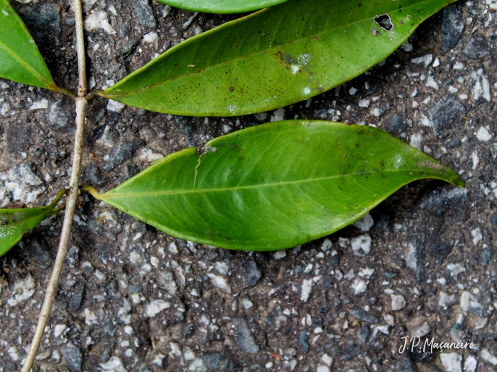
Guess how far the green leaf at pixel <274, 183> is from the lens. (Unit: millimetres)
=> The depth is 131 millimetres.
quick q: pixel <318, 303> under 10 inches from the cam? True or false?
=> True.
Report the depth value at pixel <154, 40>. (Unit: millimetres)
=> Pixel <154, 40> sits about 140 millimetres away.
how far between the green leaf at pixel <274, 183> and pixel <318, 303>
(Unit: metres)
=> Best guess: 0.030 metres.
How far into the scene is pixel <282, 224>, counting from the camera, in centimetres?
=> Its depth is about 13.2 centimetres.
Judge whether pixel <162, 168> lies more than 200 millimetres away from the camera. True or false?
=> False.
